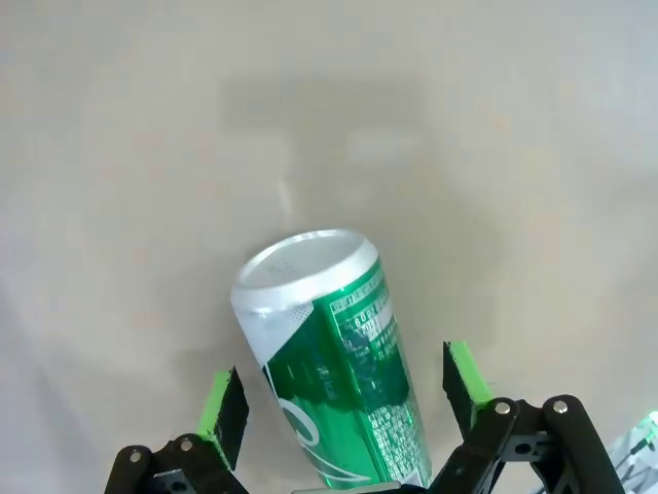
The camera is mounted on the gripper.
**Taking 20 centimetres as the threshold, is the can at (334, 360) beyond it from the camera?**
Nope.

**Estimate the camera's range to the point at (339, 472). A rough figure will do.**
~13 centimetres.

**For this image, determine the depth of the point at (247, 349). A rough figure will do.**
~15 centimetres.

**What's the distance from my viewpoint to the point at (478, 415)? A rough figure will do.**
~10 centimetres.

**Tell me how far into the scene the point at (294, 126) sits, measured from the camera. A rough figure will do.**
~13 centimetres.

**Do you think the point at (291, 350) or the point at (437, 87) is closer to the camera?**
The point at (291, 350).

